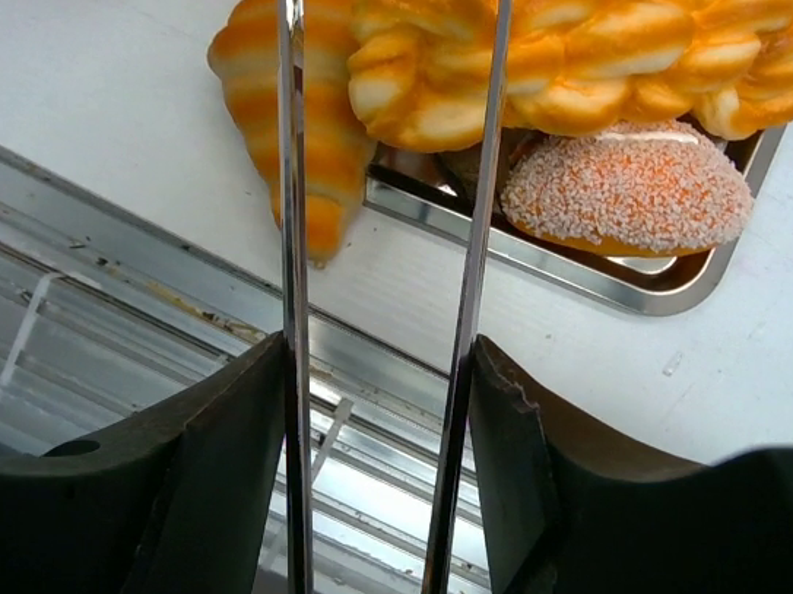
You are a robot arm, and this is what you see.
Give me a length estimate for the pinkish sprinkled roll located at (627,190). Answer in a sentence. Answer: Based on the photo, the length of the pinkish sprinkled roll located at (627,190) is estimated at 10.8 cm.
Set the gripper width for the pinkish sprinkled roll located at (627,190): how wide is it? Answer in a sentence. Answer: The estimated width of the pinkish sprinkled roll located at (627,190) is 5.8 cm.
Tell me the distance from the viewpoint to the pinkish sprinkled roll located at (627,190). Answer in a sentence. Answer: Relative to the camera, the pinkish sprinkled roll located at (627,190) sits at a depth of 23.9 cm.
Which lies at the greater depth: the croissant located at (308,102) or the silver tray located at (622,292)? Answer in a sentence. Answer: Between the croissant located at (308,102) and the silver tray located at (622,292), the greater distance from the camera belongs to the silver tray.
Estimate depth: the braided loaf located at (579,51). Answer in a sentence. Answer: Along the camera's viewing axis, the braided loaf located at (579,51) is 21.4 cm out.
